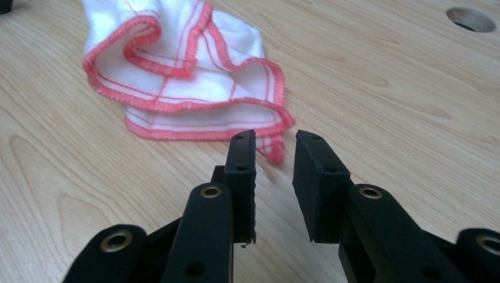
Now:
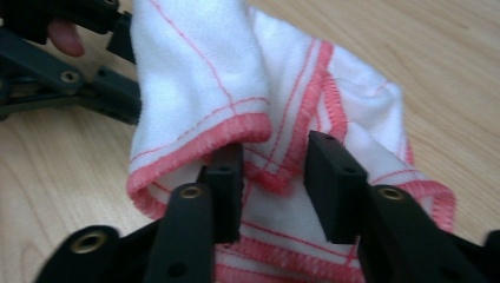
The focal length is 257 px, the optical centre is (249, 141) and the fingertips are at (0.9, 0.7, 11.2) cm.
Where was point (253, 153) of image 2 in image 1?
[166, 58]
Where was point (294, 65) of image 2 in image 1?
[186, 12]
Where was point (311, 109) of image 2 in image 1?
[199, 32]
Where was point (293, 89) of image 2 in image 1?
[186, 24]
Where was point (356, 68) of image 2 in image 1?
[233, 22]
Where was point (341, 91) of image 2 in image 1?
[222, 31]
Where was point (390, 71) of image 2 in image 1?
[262, 28]
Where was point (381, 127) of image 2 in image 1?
[249, 51]
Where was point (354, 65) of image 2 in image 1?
[231, 21]
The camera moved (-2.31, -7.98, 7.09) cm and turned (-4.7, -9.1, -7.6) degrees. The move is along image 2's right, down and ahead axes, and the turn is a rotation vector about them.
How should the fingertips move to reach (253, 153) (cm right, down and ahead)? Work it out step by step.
Same point in image 1: (166, 58)
Lens distortion: small
With the camera's turn undone = (166, 58) rotated by (4.7, 9.1, 7.6) degrees = (220, 30)
Shift in y = 30 - 153 = -123 px
Pixels from centre = 30 - 141 = -111 px
Depth = (focal length * move down - pixels from centre * move ahead) / shift = (257 * (-7.98) - (-111) * 7.09) / (-123) = (-2050.86 - (-786.99)) / (-123) = -1263.87 / (-123) = 10.3 cm
Right of the camera = (x - centre x) * depth / focal length = (253 - 249) * 10.3 / 257 = 0.2 cm
Down from the camera = (y - centre y) * depth / focal length = (153 - 141) * 10.3 / 257 = 0.5 cm
From the fingertips = (right, down, depth) - fingertips = (0.2, 0.5, 10.3) - (0.9, 0.7, 11.2) = (-0.7, -0.2, -0.9) cm
Between the fingers? yes
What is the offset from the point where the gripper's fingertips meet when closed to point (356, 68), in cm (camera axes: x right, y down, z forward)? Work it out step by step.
Same point in image 1: (233, 22)
Lens distortion: small
With the camera's turn undone = (233, 22) rotated by (4.7, 9.1, 7.6) degrees = (292, -4)
Shift in y = -4 - 68 = -72 px
Pixels from centre = -4 - 141 = -145 px
Depth = (focal length * move down - pixels from centre * move ahead) / shift = (257 * (-7.98) - (-145) * 7.09) / (-72) = (-2050.86 - (-1028.05)) / (-72) = -1022.81 / (-72) = 14.2 cm
Right of the camera = (x - centre x) * depth / focal length = (356 - 249) * 14.2 / 257 = 5.9 cm
Down from the camera = (y - centre y) * depth / focal length = (68 - 141) * 14.2 / 257 = -4.0 cm
From the fingertips = (right, down, depth) - fingertips = (5.9, -4.0, 14.2) - (0.9, 0.7, 11.2) = (5.0, -4.7, 3.0) cm
Between the fingers? no
